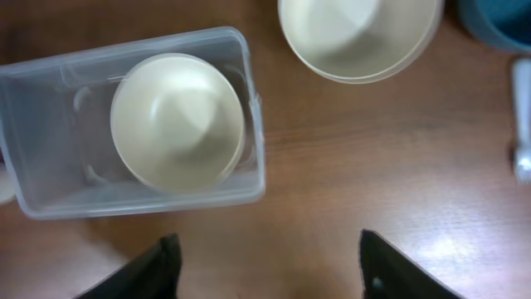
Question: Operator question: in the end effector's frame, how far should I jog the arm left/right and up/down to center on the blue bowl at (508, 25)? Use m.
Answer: 0.305 to the right, then 0.073 up

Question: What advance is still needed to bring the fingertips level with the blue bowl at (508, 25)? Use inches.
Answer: 11.8

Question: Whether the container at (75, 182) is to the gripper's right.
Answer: no

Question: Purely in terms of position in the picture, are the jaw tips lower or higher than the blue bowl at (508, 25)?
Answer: lower

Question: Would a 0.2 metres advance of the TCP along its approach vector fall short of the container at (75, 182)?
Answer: yes

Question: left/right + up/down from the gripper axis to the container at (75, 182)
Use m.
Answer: 0.290 to the left, then 0.145 down

